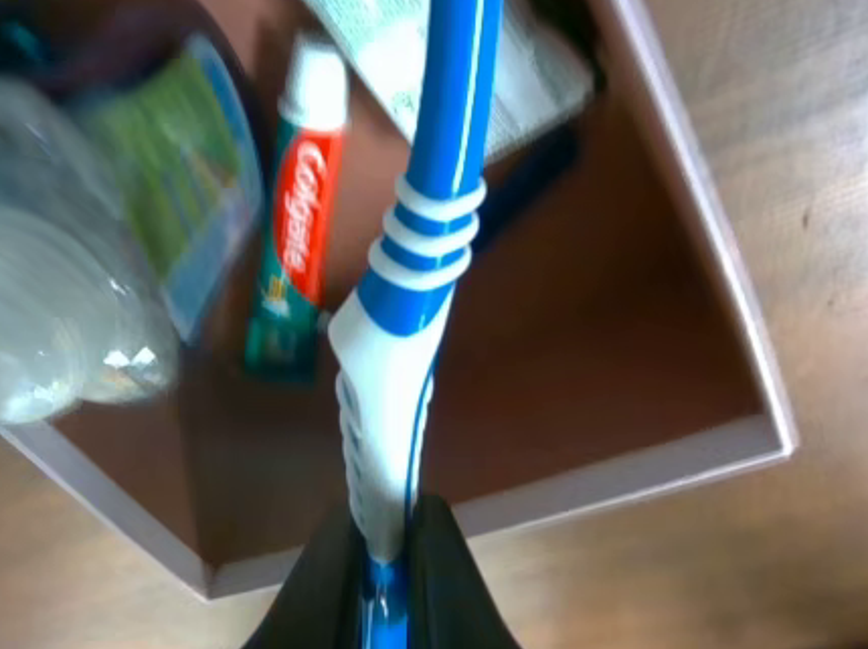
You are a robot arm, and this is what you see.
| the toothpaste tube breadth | 1.8 centimetres |
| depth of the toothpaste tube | 19.5 centimetres |
